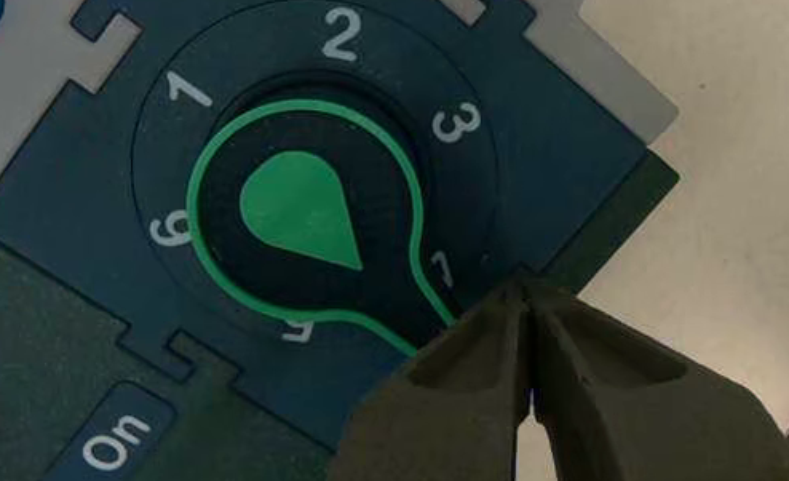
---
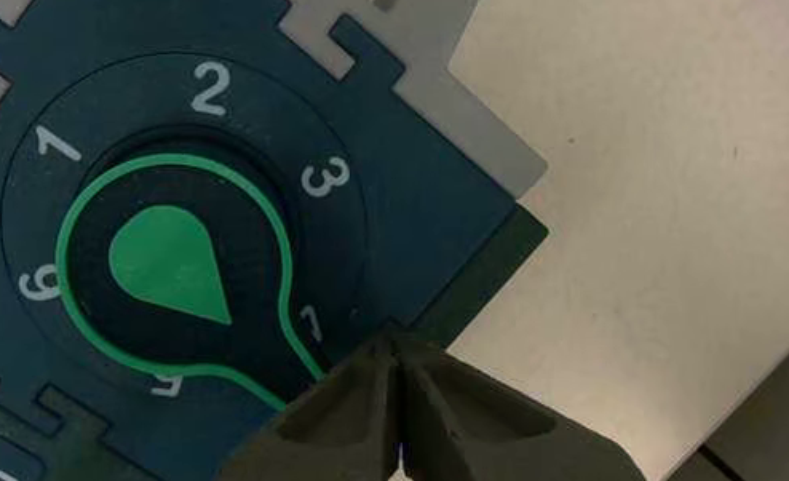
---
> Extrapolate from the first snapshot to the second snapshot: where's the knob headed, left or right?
Left.
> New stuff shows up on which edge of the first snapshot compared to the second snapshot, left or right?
Left.
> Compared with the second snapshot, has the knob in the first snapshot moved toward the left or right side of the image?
Right.
